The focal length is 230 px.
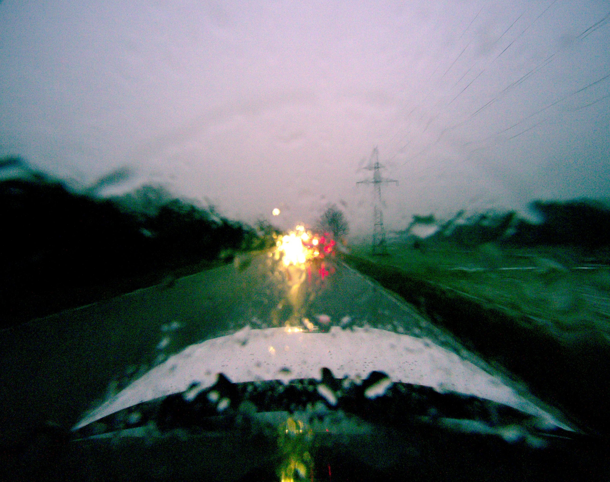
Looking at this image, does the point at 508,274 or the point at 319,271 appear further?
the point at 508,274

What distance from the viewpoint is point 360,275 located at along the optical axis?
10154mm

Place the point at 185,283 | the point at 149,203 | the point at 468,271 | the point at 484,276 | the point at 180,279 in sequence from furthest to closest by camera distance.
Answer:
the point at 468,271
the point at 484,276
the point at 149,203
the point at 180,279
the point at 185,283

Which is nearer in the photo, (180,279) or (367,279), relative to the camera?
(367,279)

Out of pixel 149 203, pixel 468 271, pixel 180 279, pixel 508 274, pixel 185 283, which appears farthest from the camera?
pixel 468 271

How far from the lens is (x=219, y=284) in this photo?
820cm

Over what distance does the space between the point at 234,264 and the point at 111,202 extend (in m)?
7.67

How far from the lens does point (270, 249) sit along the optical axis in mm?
40553

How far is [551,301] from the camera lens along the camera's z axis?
16.4 meters

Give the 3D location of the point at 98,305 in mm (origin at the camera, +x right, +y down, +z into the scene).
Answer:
(-5454, 1683, 5920)

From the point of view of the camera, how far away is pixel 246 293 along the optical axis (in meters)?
6.95

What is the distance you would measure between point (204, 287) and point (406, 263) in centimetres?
4200

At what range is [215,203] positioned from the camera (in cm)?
2398

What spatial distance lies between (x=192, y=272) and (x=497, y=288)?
24.5m

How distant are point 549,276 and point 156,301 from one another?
38403mm

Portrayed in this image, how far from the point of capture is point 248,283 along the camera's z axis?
8.03m

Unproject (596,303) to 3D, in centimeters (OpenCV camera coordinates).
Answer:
(2003, 437, 1592)

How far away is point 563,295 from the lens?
18.2m

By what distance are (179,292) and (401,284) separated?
6955 millimetres

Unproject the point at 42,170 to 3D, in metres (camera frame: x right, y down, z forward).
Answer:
(-10.98, -2.79, 9.40)

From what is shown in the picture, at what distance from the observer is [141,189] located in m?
15.8

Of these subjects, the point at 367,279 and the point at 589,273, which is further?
the point at 589,273

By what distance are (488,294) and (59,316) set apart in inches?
963
